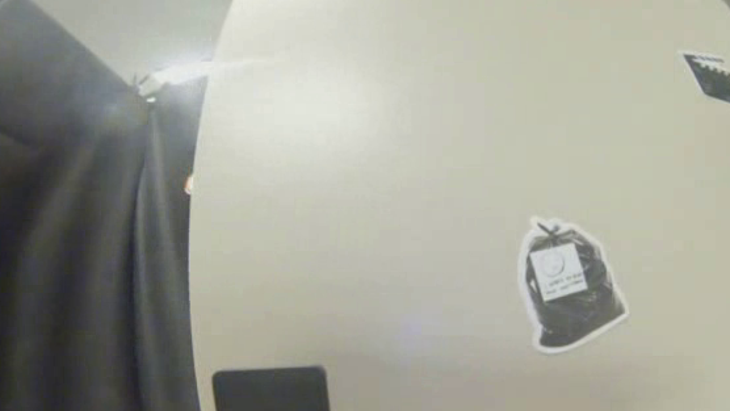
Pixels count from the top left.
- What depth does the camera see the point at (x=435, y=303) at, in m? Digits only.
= 0.135
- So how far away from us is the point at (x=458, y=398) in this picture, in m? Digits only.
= 0.121
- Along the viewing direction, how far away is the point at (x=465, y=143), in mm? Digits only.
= 159
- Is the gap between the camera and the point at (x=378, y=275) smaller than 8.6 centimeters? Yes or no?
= No
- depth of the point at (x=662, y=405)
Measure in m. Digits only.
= 0.111
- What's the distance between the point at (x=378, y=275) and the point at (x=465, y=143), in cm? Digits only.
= 6.5
